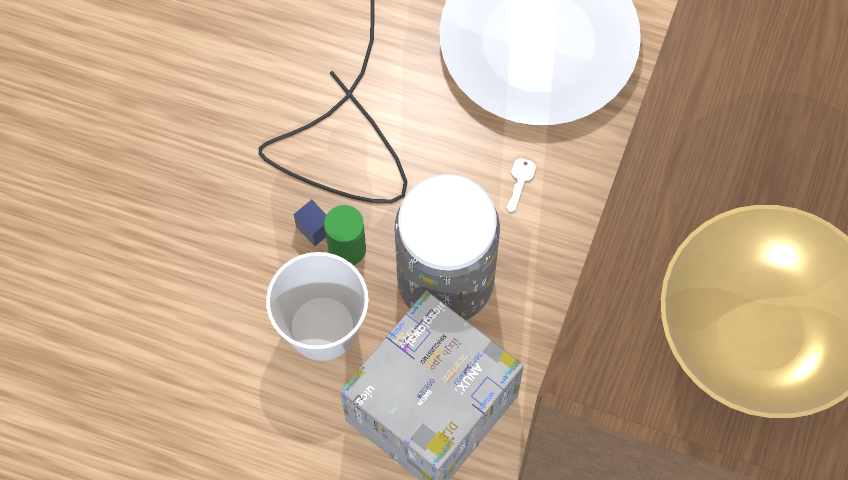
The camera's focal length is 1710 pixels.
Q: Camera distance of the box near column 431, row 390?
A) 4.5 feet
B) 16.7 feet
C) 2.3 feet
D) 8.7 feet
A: A) 4.5 feet
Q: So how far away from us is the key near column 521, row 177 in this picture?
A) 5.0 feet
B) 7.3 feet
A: A) 5.0 feet
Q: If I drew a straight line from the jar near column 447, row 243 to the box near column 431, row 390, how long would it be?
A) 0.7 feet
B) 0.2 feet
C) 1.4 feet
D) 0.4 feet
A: D) 0.4 feet
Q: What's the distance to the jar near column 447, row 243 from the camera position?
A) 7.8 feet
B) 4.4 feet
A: B) 4.4 feet
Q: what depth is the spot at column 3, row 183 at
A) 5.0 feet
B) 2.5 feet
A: A) 5.0 feet
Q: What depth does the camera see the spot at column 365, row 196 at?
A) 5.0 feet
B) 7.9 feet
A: A) 5.0 feet
